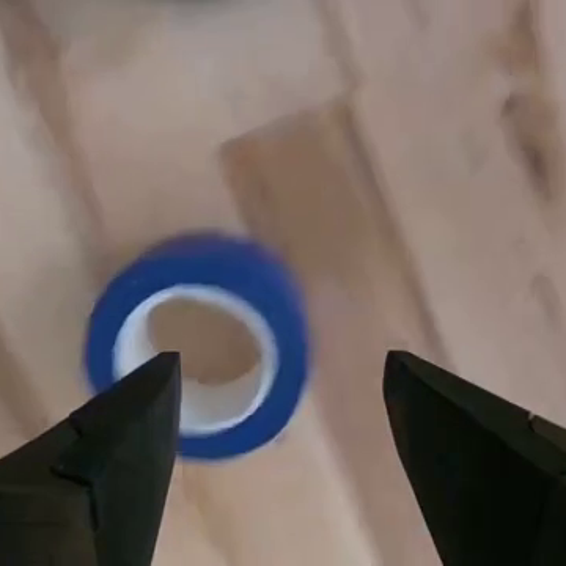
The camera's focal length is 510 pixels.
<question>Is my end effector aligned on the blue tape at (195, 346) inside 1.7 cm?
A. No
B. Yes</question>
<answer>A.</answer>
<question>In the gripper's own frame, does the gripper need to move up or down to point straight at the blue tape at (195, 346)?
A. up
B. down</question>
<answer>B.</answer>
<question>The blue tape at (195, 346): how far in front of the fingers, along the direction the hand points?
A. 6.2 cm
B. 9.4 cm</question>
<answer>A.</answer>
